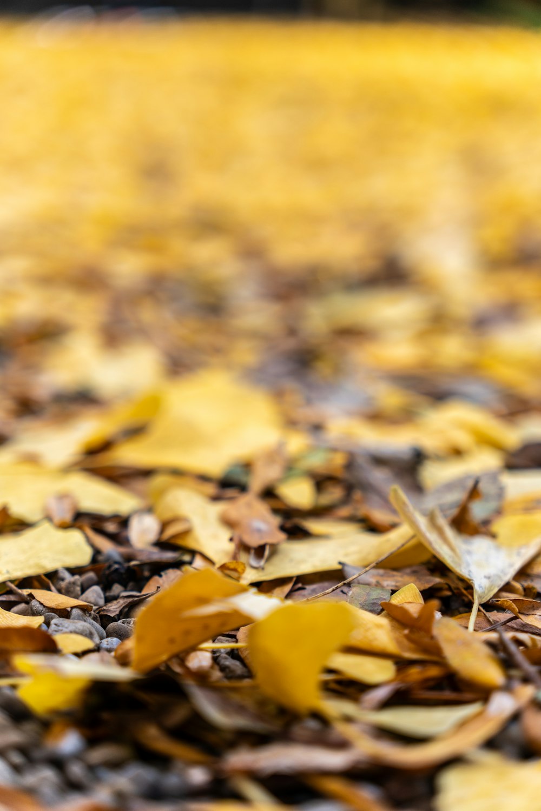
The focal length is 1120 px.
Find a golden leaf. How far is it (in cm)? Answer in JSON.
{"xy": [297, 650], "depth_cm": 30.6}
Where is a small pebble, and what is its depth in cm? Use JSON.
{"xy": [74, 629], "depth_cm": 35.1}
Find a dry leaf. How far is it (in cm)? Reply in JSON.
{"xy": [444, 742], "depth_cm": 30.3}
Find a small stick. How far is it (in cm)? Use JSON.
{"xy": [357, 573], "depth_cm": 37.9}
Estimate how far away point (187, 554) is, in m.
0.410
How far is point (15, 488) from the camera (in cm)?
45.5
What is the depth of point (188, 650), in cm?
33.2
